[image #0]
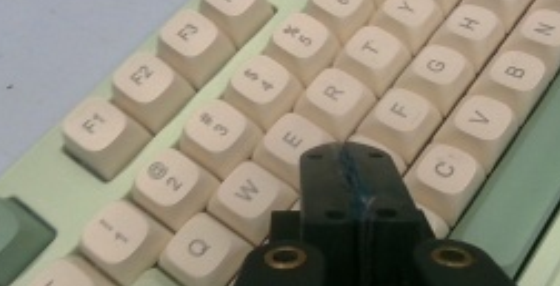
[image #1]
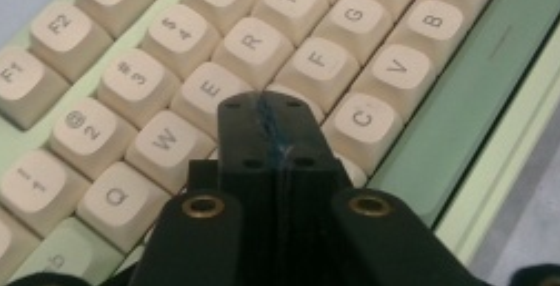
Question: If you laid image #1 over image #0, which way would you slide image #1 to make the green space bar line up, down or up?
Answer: down

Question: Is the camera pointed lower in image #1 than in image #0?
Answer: yes

